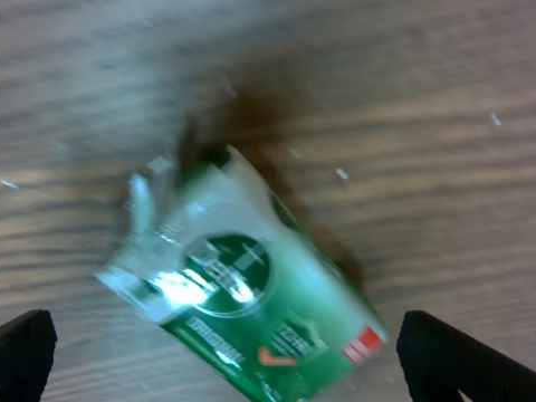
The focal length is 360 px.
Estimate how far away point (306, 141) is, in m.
0.121
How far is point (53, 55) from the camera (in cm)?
10.8
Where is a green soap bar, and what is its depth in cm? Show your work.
Location: (240, 286)
Opposite edges: (193, 350), (307, 236)
Size in the image = √((307 − 193)² + (350 − 236)²) = 161 px
True size ≈ 5.1 cm
Depth = focal length × true size ÷ size in the image = 360 × 5.1 ÷ 161 = 11.4 cm
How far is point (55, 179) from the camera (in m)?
0.122
